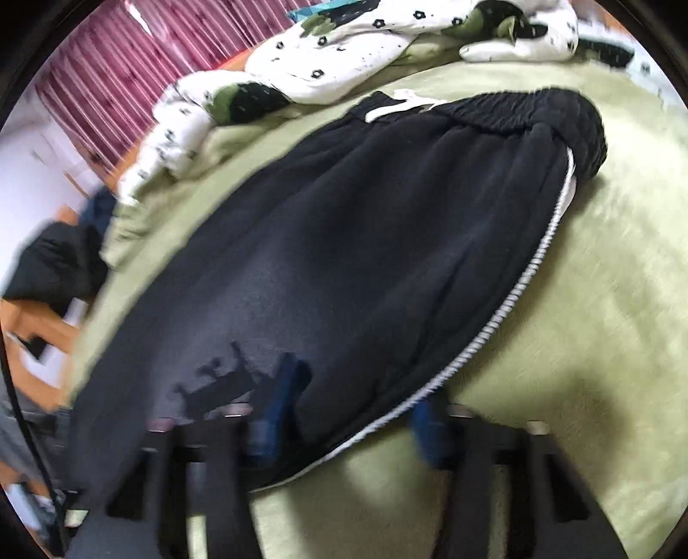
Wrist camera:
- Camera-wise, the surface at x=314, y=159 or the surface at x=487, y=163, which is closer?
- Pretty sure it's the surface at x=487, y=163.
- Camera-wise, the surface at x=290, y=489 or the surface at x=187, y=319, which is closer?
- Pretty sure it's the surface at x=290, y=489.
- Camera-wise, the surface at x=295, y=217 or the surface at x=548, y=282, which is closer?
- Pretty sure it's the surface at x=548, y=282.
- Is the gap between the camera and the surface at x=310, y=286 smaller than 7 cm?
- no
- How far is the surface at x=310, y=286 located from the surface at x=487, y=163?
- Close to 11.4 cm.
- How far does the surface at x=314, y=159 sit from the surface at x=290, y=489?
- 27.1 cm
